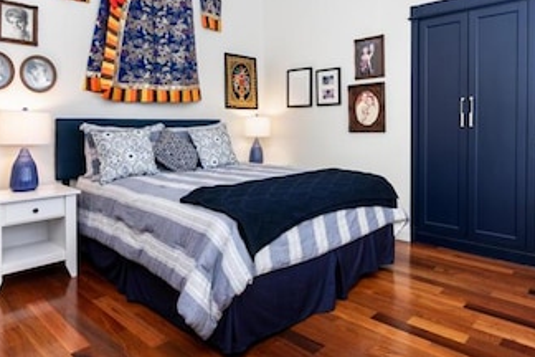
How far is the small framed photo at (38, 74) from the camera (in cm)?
328.5
